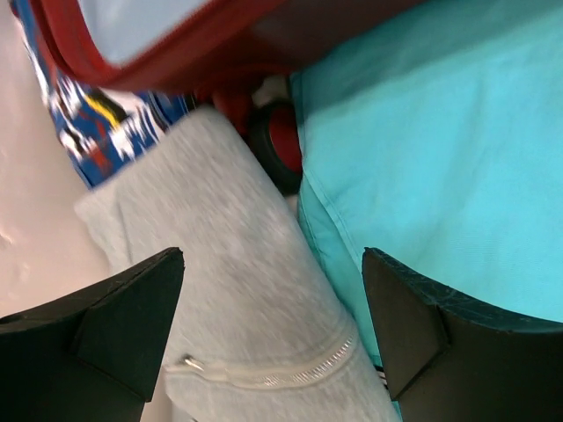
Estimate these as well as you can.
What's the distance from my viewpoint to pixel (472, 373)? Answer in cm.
6.2
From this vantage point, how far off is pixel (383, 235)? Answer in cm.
20.7
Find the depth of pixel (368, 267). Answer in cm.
13.6
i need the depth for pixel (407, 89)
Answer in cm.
17.8
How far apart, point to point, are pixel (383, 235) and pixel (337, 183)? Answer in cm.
4.2
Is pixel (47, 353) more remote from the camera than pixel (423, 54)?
no
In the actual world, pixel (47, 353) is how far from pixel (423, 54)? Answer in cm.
19.0
